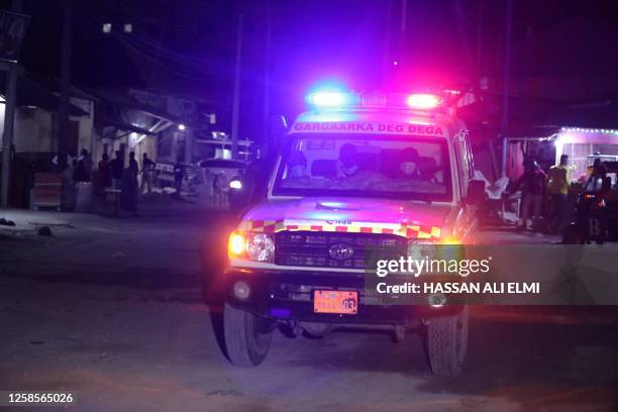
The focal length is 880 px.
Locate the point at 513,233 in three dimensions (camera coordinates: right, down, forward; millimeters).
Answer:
(5287, 718, 22750)

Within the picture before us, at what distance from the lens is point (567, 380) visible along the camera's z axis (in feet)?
24.6

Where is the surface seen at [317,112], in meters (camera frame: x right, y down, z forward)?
(0.09, -1.00, 9.39)

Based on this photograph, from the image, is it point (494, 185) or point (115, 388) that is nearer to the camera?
point (115, 388)

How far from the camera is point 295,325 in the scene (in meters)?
7.84

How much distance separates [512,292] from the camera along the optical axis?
38.8 feet

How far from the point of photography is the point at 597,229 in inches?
619

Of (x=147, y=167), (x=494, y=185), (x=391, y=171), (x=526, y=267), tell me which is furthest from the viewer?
(x=147, y=167)

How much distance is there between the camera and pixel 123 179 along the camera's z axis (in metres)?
26.2

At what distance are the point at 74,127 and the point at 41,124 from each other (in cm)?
264

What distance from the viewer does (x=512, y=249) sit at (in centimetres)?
1628

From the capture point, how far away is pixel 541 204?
2302 centimetres

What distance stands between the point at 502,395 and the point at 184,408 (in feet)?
8.21

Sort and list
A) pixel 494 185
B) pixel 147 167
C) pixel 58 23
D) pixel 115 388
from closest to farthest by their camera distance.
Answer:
pixel 115 388 < pixel 494 185 < pixel 147 167 < pixel 58 23

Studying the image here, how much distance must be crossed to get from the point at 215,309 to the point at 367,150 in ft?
9.75

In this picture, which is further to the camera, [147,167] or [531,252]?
[147,167]

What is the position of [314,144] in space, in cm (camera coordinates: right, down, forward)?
(6, -67, 960)

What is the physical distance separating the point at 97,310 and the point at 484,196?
15.7ft

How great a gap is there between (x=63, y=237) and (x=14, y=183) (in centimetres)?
845

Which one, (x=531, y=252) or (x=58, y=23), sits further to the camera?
(x=58, y=23)

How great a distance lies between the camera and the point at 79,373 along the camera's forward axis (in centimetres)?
734

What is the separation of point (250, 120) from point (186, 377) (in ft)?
197

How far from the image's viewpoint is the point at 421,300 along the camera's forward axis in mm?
6988
